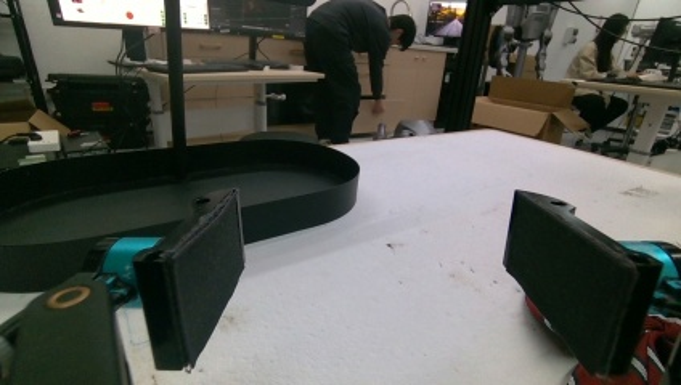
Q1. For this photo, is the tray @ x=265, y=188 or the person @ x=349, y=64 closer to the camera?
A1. the tray

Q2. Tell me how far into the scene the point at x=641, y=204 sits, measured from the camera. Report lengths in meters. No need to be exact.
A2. 0.38 meters

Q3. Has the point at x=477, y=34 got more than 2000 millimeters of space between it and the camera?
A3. no

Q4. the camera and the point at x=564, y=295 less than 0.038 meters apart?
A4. no

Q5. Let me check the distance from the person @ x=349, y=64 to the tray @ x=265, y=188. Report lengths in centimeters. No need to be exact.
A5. 167 centimeters

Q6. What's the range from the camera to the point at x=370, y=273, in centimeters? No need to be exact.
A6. 22 centimeters

